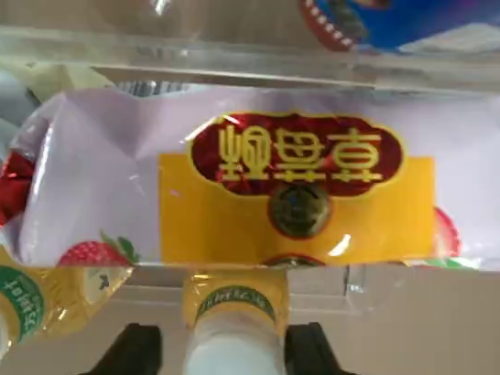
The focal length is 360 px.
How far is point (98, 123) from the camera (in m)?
0.101
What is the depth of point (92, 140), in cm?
10.0
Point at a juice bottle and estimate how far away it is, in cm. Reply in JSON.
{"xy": [231, 352], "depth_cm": 12.0}
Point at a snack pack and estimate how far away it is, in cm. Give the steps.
Pixel: (271, 197)
Opposite edges: (252, 264), (254, 89)
Size in pixels = sqrt((254 - 252)**2 + (264 - 89)**2) = 175 px
Real size ~ 5.3 cm
Depth = focal length * real size / size in pixels = 360 * 5.3 / 175 = 10.9 cm
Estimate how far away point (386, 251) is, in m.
0.107
